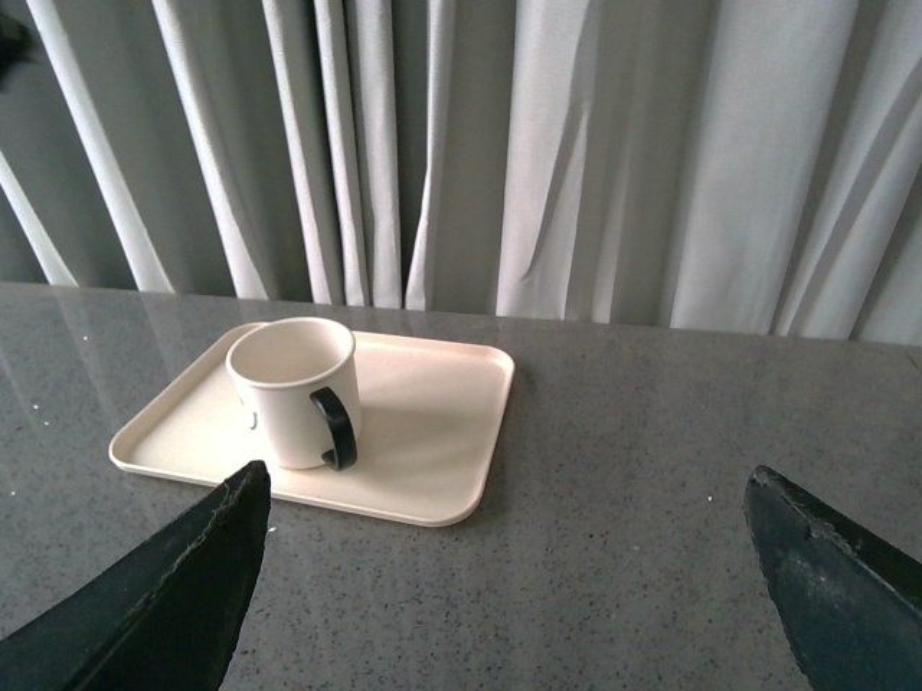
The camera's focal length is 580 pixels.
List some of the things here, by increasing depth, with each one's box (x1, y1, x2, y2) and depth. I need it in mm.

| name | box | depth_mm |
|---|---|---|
| white mug | [226, 317, 362, 471] | 464 |
| white curtain | [0, 0, 922, 344] | 499 |
| beige tray | [109, 324, 514, 527] | 505 |

